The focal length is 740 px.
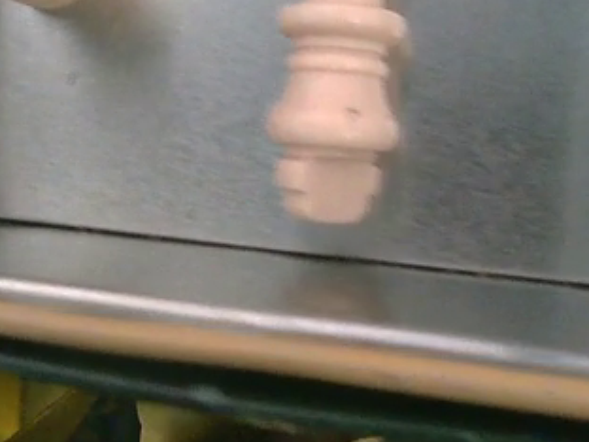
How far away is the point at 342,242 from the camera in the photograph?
0.356 ft

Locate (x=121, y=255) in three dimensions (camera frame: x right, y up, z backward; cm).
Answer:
(-2.4, -0.5, -10.2)

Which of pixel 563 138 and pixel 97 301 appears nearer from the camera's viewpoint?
pixel 97 301

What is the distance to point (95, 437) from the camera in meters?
0.08

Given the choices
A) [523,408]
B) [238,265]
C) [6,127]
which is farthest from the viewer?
[6,127]

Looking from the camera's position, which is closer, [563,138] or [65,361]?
[65,361]

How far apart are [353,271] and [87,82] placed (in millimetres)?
51

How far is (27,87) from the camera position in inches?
4.61

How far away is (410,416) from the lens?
5.7cm

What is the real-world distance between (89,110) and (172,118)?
1.4 cm

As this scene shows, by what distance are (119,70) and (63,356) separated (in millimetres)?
62

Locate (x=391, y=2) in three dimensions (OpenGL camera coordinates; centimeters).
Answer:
(1.4, 3.1, -10.4)

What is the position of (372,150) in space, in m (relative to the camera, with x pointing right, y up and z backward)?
(0.010, 0.009, -0.091)

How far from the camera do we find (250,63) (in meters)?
0.11

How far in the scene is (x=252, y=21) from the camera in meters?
0.11

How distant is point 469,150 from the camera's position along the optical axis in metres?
0.10

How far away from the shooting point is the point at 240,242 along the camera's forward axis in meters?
0.11

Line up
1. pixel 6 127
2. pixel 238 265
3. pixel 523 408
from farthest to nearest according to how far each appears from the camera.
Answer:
pixel 6 127 > pixel 238 265 > pixel 523 408

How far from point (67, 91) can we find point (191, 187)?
0.084 ft

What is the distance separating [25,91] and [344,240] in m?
0.06

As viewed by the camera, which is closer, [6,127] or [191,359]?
[191,359]

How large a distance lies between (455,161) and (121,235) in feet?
0.17

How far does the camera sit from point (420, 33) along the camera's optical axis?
0.339ft
